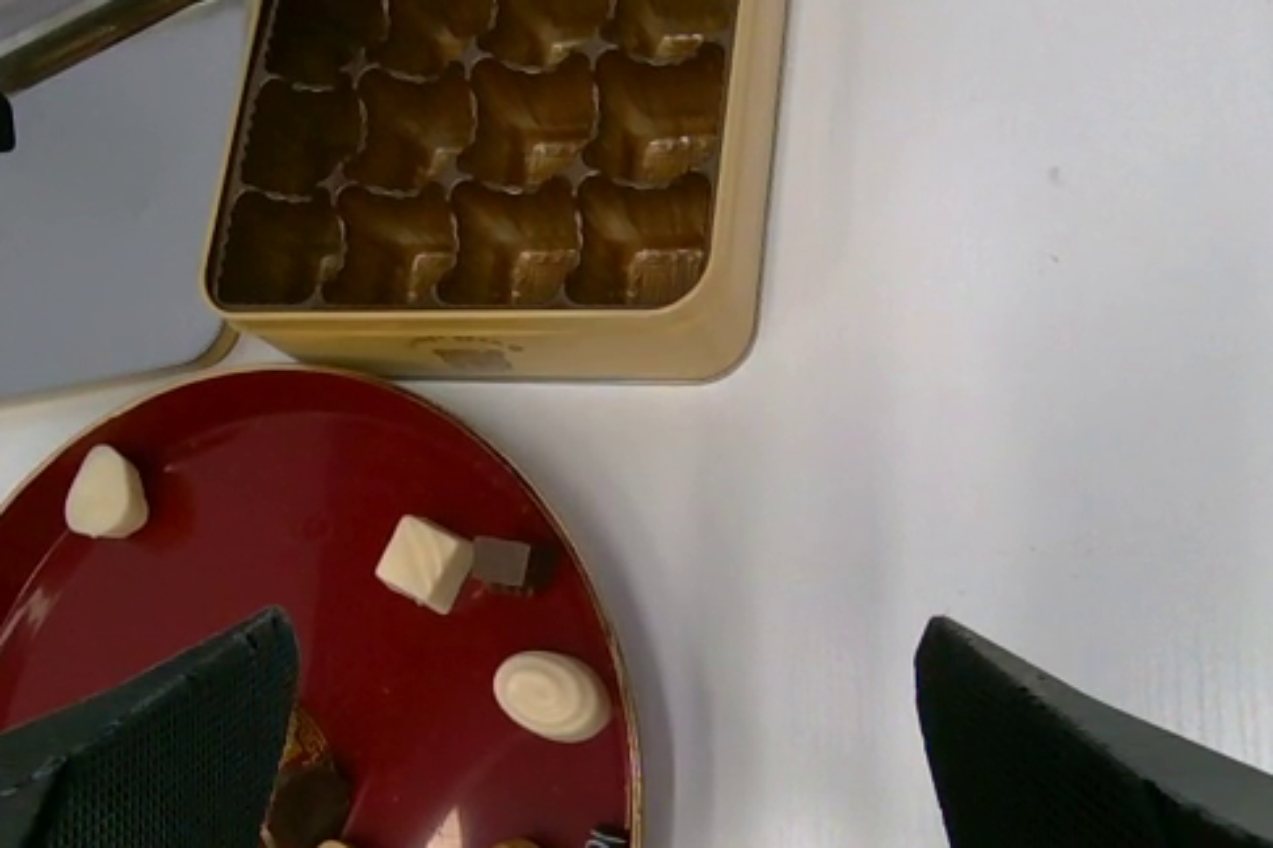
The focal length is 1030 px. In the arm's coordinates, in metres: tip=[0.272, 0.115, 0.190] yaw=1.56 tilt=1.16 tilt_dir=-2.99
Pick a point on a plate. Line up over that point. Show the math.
Plate: at (282, 468)
Where the gripper would land: (803, 720)
Gap right in the picture ≈ -0.190 m
Gap up in the picture ≈ 0.094 m
Picture right, in the arm's axes = (cos(yaw), sin(yaw)) = (cos(1.56), sin(1.56)) = (0.011, 1.000)
Picture up, in the arm's axes = (-sin(yaw), cos(yaw)) = (-1.000, 0.011)
Move = gap right · picture right + gap up · picture up = -0.190 · (0.011, 1.000) + 0.094 · (-1.000, 0.011) = (-0.096, -0.189) m
Target = tip + move = (0.272, 0.115) + (-0.096, -0.189) = (0.176, -0.074) m
Length of the move = √((-0.096)² + (-0.189)²) = 0.212 m
Lined up to begin with (within 0.02 m)? 0.212 ≥ 0.02, so no
